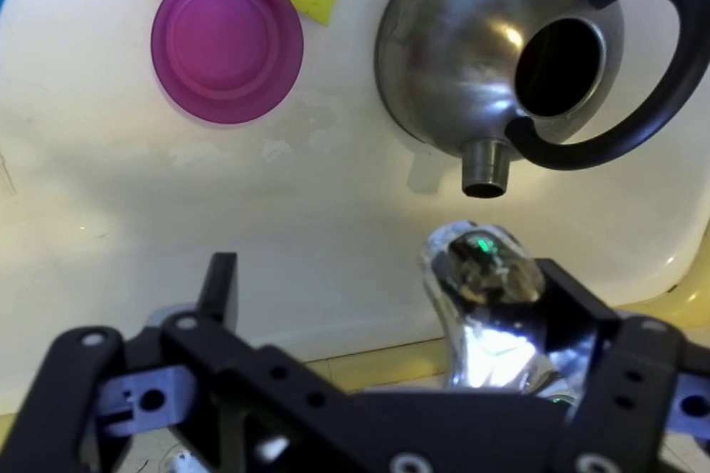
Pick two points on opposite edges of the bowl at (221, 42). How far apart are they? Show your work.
Real span: about 12.2 cm
Edge pixels: (151, 44), (303, 44)
Span in the image = 303 - 151 = 152 px
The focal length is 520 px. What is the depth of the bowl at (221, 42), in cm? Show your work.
Distance from the camera = focal length * real span / span in the image = 520 * 12.2 / 152 = 41.7 cm
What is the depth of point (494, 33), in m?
0.389
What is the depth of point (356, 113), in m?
0.497
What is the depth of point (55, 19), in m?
0.409
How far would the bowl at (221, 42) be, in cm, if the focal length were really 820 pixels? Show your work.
Distance from the camera = focal length * real span / span in the image = 820 * 12.2 / 152 = 65.8 cm
